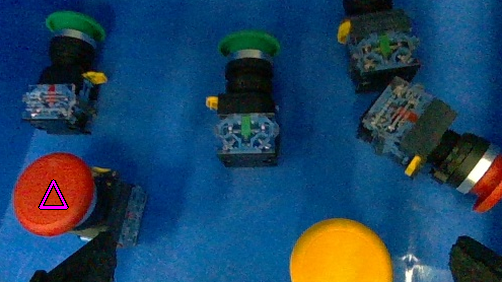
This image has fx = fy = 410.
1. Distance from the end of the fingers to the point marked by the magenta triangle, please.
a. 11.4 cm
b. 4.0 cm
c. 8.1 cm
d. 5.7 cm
a
